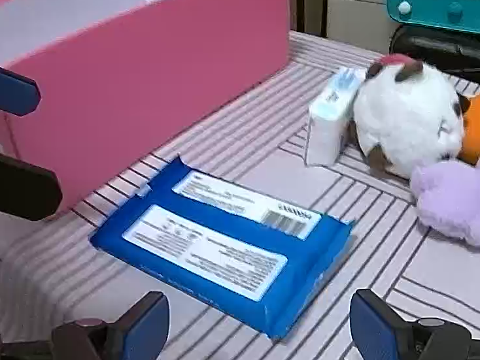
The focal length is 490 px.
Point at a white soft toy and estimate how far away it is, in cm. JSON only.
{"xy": [405, 109], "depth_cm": 28.7}
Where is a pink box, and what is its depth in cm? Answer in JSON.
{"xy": [133, 41], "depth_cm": 29.6}
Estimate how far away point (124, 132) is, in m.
0.322
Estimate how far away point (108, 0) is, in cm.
49.1
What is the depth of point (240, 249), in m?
0.250
